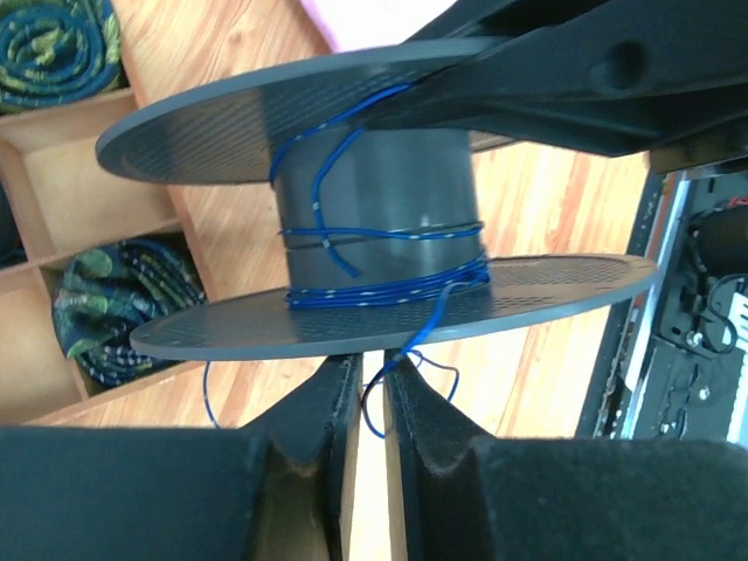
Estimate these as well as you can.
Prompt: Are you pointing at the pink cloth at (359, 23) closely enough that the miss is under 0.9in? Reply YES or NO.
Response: NO

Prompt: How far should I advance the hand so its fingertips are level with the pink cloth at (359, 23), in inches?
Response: 12.0in

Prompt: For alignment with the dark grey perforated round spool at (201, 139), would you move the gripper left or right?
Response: left

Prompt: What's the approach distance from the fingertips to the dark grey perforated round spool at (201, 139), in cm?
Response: 4.1cm

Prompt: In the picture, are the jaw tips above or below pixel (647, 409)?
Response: above

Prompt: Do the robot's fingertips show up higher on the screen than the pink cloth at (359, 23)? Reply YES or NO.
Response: NO

